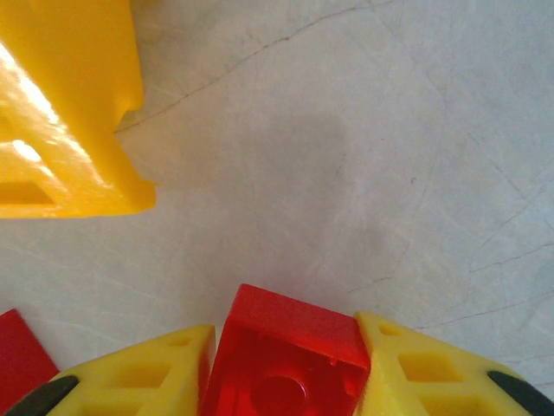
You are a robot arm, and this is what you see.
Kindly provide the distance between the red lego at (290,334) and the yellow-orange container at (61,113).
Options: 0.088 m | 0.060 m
0.060 m
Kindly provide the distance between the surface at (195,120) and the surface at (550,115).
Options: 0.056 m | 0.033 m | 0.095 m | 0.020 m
0.095 m
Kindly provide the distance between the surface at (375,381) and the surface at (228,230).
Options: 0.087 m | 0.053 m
0.053 m
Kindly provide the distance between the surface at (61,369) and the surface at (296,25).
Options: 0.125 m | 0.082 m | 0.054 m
0.125 m
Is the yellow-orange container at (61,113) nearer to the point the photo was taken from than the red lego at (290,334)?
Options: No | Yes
Yes
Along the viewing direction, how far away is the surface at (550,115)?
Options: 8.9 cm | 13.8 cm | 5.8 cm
8.9 cm
